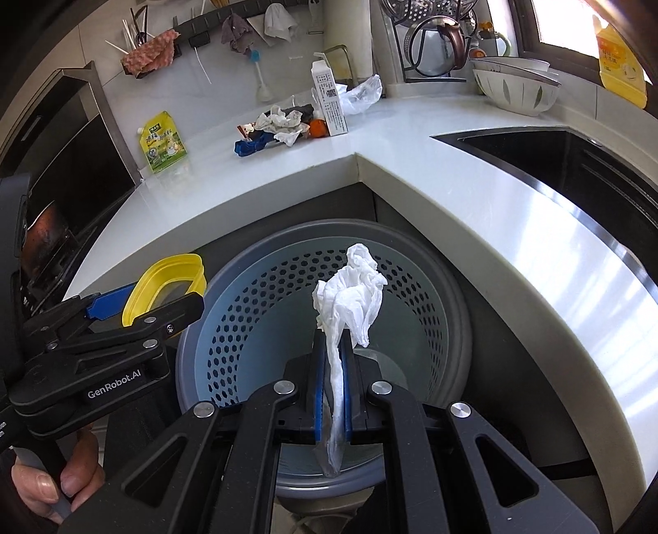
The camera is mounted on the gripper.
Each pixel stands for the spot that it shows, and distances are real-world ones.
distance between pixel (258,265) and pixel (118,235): 266 millimetres
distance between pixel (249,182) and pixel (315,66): 181 millimetres
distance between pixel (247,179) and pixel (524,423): 355 millimetres
